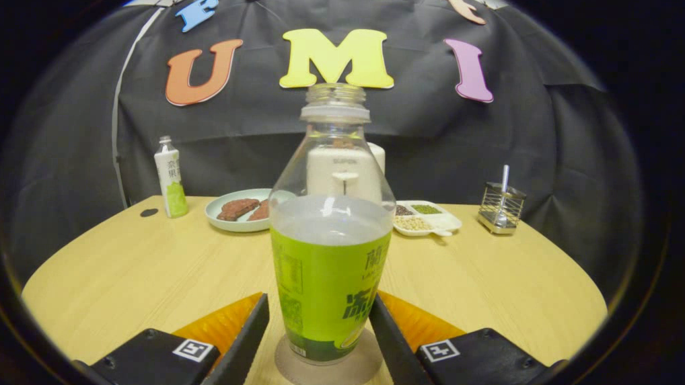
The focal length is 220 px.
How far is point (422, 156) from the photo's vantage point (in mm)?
598

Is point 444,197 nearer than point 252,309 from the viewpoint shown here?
No

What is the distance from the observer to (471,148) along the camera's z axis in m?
0.589

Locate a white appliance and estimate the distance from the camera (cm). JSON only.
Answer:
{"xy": [344, 169], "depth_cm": 9.3}

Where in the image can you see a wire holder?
(500, 207)

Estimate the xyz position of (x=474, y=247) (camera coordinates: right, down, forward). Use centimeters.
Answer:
(25.5, 11.2, 34.2)

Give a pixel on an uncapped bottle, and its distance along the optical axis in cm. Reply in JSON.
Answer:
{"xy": [330, 247], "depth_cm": 8.3}

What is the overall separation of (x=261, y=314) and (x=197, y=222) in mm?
391

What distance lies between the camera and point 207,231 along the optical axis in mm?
354

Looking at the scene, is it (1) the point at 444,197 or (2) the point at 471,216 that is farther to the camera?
(1) the point at 444,197

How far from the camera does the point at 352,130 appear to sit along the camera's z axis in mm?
99

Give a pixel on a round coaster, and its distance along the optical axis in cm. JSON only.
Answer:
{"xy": [330, 371], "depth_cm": 11.1}

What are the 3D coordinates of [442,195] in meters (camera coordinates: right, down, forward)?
(0.318, 0.006, 0.638)

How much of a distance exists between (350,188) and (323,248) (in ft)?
0.100

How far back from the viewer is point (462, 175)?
0.618 metres

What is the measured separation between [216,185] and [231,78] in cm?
38.9

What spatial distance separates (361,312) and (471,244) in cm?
34.8

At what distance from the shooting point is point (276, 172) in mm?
591

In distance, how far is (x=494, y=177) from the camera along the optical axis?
2.027 feet

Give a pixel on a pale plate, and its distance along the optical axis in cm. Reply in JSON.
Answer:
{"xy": [222, 222], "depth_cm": 33.8}

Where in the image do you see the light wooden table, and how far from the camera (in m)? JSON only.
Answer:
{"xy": [478, 286], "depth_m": 0.231}

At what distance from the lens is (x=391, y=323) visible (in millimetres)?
93

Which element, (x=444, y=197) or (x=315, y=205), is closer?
(x=315, y=205)
